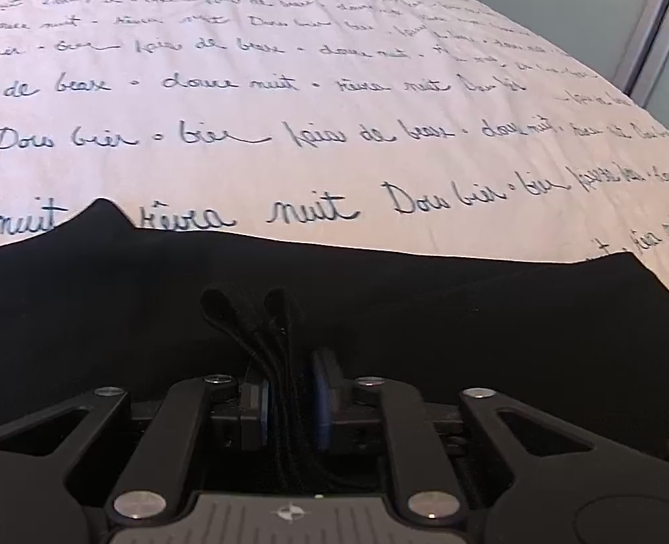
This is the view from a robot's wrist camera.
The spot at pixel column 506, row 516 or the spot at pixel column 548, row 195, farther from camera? The spot at pixel column 548, row 195.
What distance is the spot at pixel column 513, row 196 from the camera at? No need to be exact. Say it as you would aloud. Thirty centimetres.
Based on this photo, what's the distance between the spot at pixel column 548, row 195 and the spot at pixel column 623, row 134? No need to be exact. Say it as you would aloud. Twenty-two centimetres.
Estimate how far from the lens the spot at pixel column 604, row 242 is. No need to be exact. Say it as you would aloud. Twenty-nine centimetres.
